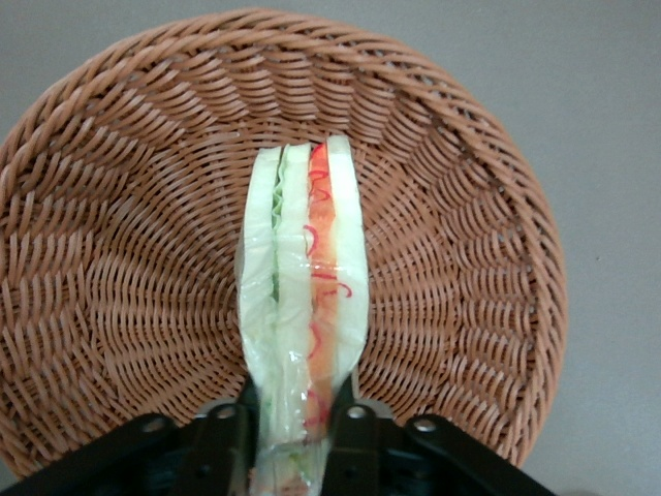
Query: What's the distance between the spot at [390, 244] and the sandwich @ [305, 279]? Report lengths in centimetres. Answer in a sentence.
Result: The segment joining the spot at [390, 244] and the sandwich @ [305, 279] has a length of 9.6 cm.
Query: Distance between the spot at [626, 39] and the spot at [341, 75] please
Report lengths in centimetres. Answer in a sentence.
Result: A straight line from the spot at [626, 39] to the spot at [341, 75] would be 18.1 cm long.
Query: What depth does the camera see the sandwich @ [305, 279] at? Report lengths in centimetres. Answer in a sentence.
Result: The estimated depth of the sandwich @ [305, 279] from the camera is 14.6 cm.
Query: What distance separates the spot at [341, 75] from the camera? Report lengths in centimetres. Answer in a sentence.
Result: From the look of it, the spot at [341, 75] is 18.7 cm from the camera.
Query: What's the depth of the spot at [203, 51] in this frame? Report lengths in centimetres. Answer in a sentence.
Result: Seen from the camera, the spot at [203, 51] lies at a depth of 17.9 cm.
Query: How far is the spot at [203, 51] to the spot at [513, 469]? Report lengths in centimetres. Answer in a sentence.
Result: From the spot at [203, 51] to the spot at [513, 469] it is 19.3 cm.
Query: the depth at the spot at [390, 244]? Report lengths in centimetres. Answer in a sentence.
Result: The camera is separated from the spot at [390, 244] by 23.0 cm.
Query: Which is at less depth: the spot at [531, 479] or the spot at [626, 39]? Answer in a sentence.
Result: Of the spot at [626, 39] and the spot at [531, 479], the one nearer the lens is the spot at [531, 479].
